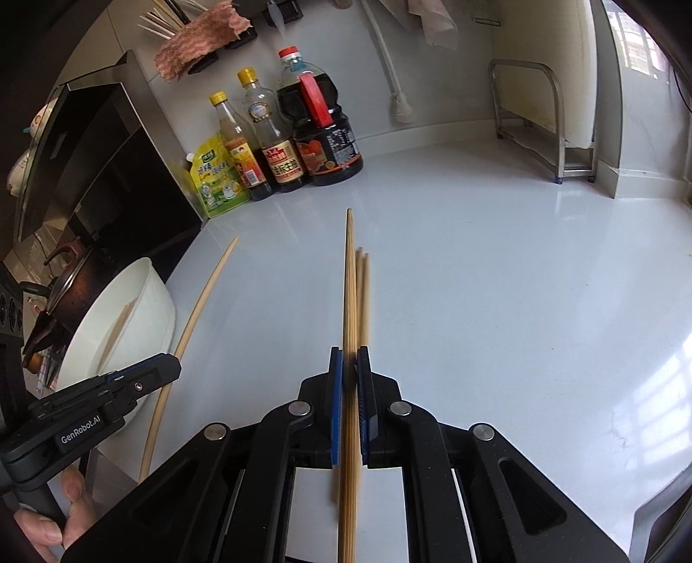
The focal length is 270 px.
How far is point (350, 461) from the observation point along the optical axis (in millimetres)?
97

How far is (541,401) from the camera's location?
128mm

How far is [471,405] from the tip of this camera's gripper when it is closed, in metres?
0.09

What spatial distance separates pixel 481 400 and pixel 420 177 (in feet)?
1.05

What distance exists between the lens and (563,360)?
0.14m

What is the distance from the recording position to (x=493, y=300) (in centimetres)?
19.1

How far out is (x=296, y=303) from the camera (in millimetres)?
261

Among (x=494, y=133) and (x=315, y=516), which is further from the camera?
(x=494, y=133)

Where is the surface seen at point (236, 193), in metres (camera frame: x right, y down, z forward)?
(-0.243, -0.224, 0.517)

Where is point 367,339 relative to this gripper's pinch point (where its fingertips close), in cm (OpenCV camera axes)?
(1.4, -0.3, 7.7)

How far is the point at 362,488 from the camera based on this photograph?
0.13 meters

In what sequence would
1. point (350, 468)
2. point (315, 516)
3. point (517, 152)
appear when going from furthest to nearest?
point (517, 152) → point (315, 516) → point (350, 468)

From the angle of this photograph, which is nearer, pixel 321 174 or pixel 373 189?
pixel 373 189

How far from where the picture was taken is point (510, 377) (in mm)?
148

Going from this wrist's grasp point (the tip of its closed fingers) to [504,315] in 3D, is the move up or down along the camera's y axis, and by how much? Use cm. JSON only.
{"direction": "up", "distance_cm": 2.2}

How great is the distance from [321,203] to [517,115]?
436 mm

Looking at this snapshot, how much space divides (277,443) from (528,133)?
560 mm

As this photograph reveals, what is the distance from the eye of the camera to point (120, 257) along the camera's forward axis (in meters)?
0.62

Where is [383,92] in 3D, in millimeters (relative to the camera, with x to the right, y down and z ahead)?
(66, -375, 385)

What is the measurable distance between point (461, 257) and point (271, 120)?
15.24 inches

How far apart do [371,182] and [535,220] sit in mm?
252

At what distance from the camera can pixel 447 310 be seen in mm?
201

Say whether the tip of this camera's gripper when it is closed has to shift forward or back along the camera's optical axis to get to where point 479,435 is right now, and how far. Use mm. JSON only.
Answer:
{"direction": "back", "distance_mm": 68}

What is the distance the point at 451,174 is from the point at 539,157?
15.1 cm

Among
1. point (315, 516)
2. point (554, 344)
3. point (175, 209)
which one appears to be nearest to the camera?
point (315, 516)

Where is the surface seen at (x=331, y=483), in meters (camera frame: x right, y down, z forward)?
(-0.010, 0.120, 0.140)

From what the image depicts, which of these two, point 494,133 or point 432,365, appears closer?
point 432,365
